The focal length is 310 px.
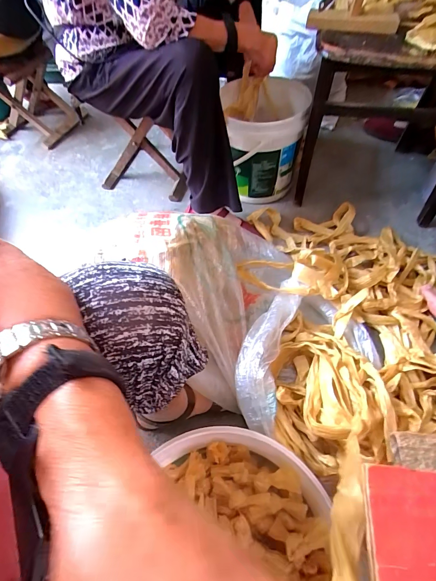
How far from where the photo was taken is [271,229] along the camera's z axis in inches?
36.33

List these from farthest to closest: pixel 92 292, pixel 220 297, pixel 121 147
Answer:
pixel 121 147, pixel 220 297, pixel 92 292

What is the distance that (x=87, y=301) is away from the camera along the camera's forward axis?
231 millimetres

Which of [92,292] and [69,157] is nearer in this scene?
[92,292]

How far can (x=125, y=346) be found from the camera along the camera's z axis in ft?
0.763

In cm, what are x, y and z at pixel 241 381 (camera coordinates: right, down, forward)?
(4.4, 16.7, 56.9)

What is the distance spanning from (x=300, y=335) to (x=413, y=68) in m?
0.585

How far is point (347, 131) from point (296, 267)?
843 millimetres

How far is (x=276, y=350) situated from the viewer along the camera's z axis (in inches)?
22.85

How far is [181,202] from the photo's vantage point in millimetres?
1000

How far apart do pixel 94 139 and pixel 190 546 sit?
142.3cm

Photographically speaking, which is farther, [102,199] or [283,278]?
[102,199]

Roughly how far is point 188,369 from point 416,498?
0.270 metres

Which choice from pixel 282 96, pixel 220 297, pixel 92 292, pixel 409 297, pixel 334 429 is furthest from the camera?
pixel 282 96

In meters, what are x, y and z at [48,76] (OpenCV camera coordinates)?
(-0.755, -0.955, 1.385)

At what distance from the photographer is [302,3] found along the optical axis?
1.453 meters

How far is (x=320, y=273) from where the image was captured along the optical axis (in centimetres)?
77.1

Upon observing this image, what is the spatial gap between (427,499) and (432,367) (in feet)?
1.807

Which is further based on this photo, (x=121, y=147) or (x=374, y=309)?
(x=121, y=147)

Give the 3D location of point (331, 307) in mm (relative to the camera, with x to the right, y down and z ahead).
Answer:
(269, 40, 735)

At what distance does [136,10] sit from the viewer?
556 millimetres

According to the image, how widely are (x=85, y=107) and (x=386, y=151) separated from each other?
1.189m

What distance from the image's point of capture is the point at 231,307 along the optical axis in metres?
0.653
